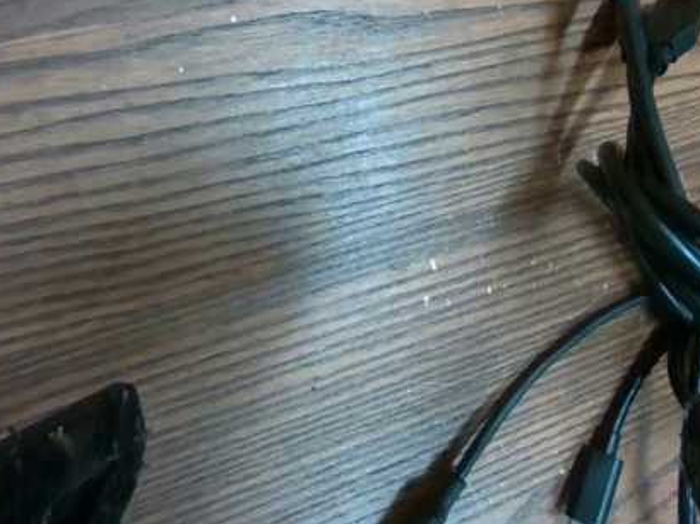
quick check: the small plug located at (678, 14) left or right of the tool tip
A: left
B: right
B: right

How far is the small plug located at (678, 14) from me, looking through this camera?
A: 17.2 cm
B: 25.6 cm
A: 17.2 cm

